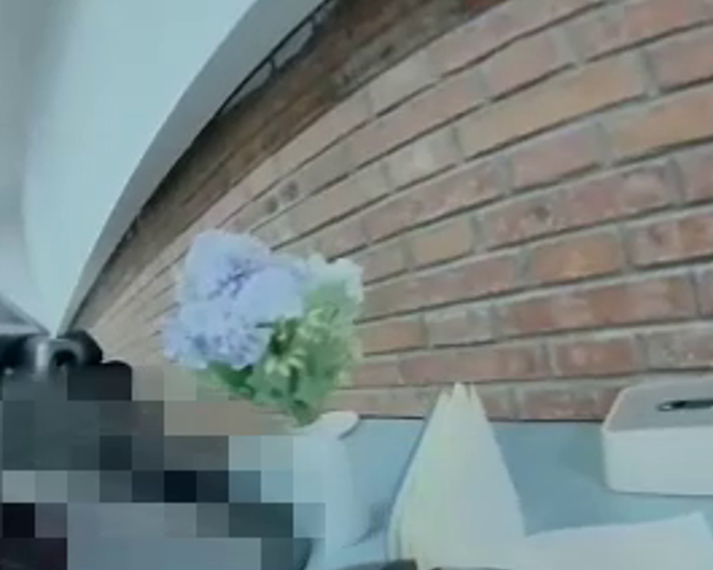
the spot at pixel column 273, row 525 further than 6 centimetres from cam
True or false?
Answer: true
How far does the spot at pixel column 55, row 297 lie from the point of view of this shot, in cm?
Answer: 270
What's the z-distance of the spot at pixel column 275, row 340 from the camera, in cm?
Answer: 28
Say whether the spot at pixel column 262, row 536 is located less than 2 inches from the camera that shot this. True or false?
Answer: false
